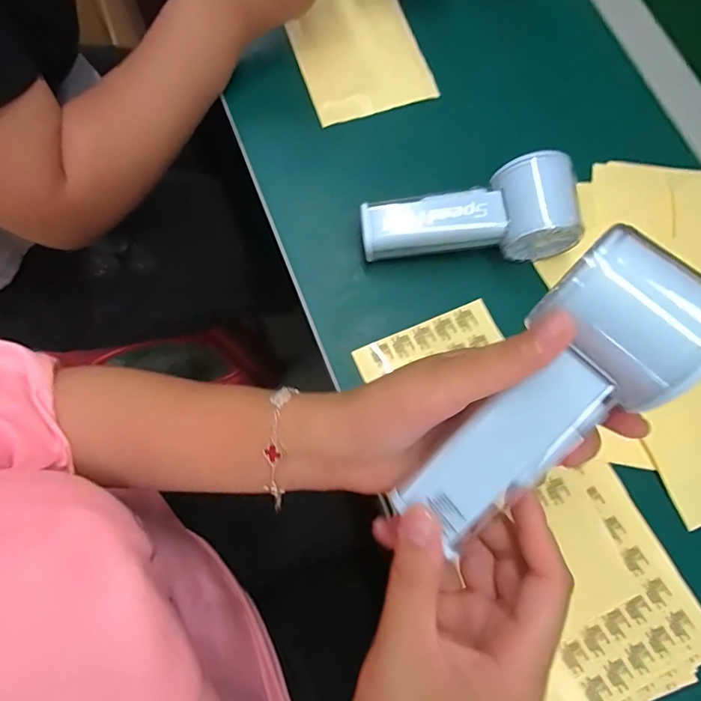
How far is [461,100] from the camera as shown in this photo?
0.40m

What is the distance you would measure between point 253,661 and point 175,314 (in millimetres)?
362

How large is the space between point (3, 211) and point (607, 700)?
51.2 cm

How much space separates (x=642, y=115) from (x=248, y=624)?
21.04 inches

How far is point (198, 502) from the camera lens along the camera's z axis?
1.352ft

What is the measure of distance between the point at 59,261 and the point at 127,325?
96mm

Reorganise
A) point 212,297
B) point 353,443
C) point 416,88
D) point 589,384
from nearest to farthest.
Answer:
point 589,384
point 353,443
point 416,88
point 212,297

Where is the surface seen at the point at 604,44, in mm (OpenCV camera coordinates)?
(218, -263, 399)

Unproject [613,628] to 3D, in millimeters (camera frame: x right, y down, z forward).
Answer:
(163, 173, 288)

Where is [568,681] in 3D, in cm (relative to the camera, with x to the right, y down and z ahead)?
(13.1, 19.9, 27.9)

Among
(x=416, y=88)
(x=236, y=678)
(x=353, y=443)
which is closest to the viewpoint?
(x=353, y=443)

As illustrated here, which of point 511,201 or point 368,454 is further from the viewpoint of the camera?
point 511,201

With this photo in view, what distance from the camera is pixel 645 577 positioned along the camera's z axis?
0.30 meters

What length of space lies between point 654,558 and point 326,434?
24.3 centimetres

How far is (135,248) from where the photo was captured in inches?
19.18

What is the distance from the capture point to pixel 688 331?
0.16 m

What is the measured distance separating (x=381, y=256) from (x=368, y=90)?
15.8cm

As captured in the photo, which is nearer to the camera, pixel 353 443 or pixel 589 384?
pixel 589 384

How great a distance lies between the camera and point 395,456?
0.700ft

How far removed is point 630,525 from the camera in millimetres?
305

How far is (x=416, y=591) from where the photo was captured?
187 millimetres

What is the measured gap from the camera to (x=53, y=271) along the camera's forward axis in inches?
18.09

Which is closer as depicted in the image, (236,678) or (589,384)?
(589,384)
